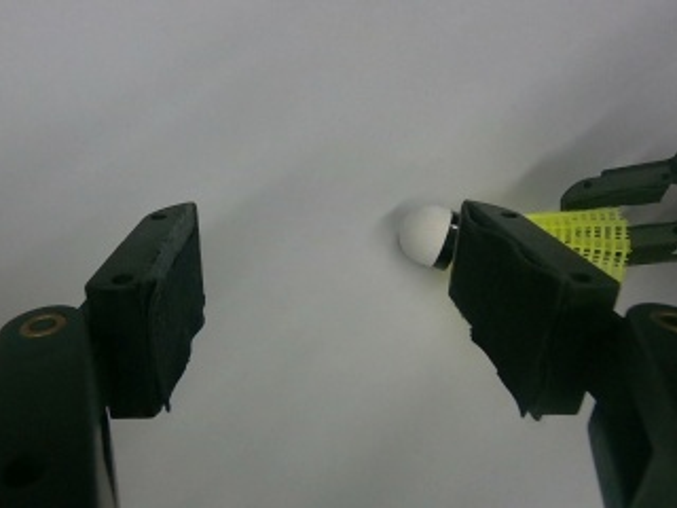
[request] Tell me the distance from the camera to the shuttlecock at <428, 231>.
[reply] 20.1 cm
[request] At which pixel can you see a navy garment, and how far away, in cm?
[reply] The camera can't see the navy garment from here.
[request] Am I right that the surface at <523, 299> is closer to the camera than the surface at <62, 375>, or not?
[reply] no
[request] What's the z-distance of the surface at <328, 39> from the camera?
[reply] 22.6 cm
